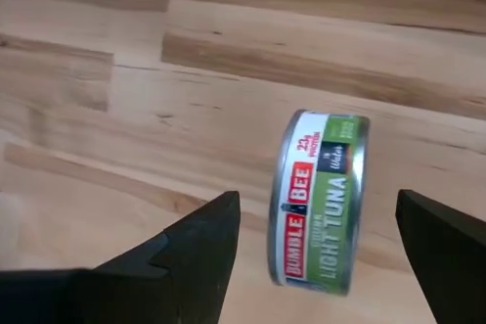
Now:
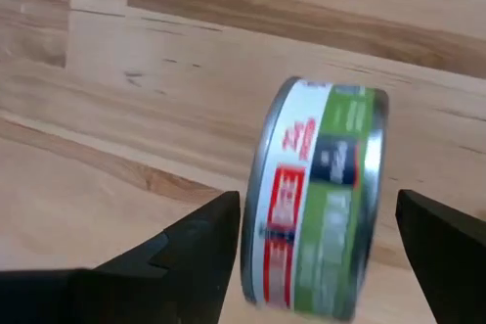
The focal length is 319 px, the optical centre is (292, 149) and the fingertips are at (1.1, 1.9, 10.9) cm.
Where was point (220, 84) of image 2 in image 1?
[237, 123]
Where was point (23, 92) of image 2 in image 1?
[70, 133]
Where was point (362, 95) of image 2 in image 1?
[351, 118]
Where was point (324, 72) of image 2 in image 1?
[321, 111]
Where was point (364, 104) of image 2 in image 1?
[352, 123]
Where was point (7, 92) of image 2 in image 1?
[56, 133]
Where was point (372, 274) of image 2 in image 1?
[362, 276]
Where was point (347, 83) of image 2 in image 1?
[340, 114]
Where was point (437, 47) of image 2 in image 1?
[408, 90]
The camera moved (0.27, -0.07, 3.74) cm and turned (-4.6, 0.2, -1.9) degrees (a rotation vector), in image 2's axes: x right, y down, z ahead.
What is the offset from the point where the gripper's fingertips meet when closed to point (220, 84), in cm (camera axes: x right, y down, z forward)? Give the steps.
Same point in image 1: (237, 123)
Lens distortion: small
Corrected for the turn = (237, 123) rotated by (4.6, -0.2, 1.9) degrees = (237, 95)
Disparity in x = 237 - 220 = 17 px
Pixels from centre = 237 - 292 = -55 px
Depth = (focal length * move right - pixels from centre * move ahead) / disparity = (319 * 0.27 - (-55) * 3.74) / 17 = (86.13 - (-205.7)) / 17 = 291.83 / 17 = 17.2 cm
Right of the camera = (x - centre x) * depth / focal length = (220 - 292) * 17.2 / 319 = -3.9 cm
Down from the camera = (y - centre y) * depth / focal length = (84 - 149) * 17.2 / 319 = -3.5 cm
From the fingertips = (right, down, depth) - fingertips = (-3.9, -3.5, 17.2) - (1.1, 1.9, 10.9) = (-5.0, -5.4, 6.3) cm
Would the fingertips close on that exact spot? no
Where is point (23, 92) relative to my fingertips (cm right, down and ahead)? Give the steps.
Same point in image 1: (70, 133)
Lens distortion: small
Corrected for the turn = (70, 133) rotated by (4.6, -0.2, 1.9) degrees = (68, 100)
Disparity in x = 68 - 23 = 45 px
Pixels from centre = 68 - 292 = -224 px
Depth = (focal length * move right - pixels from centre * move ahead) / disparity = (319 * 0.27 - (-224) * 3.74) / 45 = (86.13 - (-837.76)) / 45 = 923.89 / 45 = 20.5 cm
Right of the camera: about -17.5 cm
Down from the camera: about -3.7 cm
From the fingertips = (right, down, depth) - fingertips = (-17.5, -3.7, 20.5) - (1.1, 1.9, 10.9) = (-18.6, -5.6, 9.6) cm
Would the fingertips close on that exact spot? no
